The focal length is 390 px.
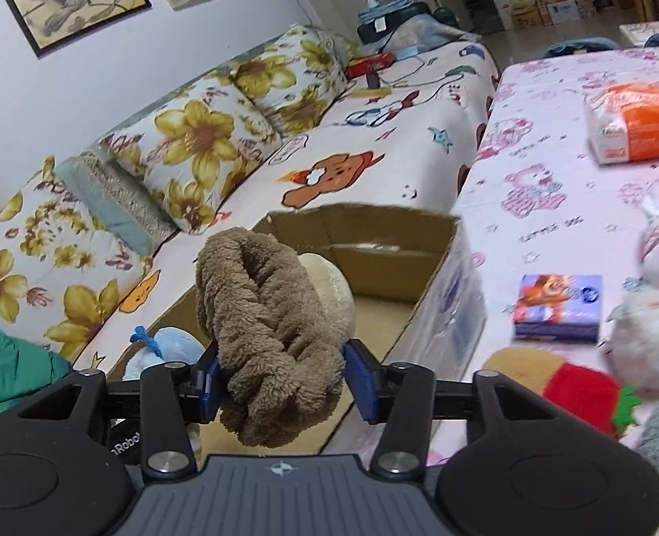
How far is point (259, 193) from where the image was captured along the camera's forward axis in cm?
98.4

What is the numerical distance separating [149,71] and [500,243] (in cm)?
127.6

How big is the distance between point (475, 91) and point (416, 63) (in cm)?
46.3

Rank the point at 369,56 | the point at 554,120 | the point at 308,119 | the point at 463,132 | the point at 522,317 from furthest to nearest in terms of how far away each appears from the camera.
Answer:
the point at 369,56 > the point at 308,119 > the point at 463,132 > the point at 554,120 > the point at 522,317

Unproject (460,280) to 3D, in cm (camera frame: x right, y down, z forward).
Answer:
(8.5, 0.9, 24.6)

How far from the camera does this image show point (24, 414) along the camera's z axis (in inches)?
2.36

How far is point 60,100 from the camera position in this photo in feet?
2.921

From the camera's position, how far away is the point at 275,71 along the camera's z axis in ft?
4.020

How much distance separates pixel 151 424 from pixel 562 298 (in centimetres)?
25.9

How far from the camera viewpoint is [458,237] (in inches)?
9.50

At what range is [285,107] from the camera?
4.065 ft

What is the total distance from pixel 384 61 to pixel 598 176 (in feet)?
4.852

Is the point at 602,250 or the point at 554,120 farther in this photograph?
the point at 554,120

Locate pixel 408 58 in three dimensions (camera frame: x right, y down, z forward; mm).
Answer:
(370, -903, 1528)

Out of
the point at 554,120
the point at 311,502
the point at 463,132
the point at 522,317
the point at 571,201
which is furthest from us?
the point at 463,132

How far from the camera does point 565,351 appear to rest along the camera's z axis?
23.0 centimetres

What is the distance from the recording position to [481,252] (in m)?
0.350

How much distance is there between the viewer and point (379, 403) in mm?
98

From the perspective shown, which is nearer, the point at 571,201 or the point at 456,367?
the point at 456,367

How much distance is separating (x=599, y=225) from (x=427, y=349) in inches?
8.72

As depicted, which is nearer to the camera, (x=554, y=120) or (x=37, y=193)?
(x=554, y=120)

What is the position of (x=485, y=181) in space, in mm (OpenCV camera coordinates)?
(190, -102, 441)

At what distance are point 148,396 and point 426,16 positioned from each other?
74.54 inches
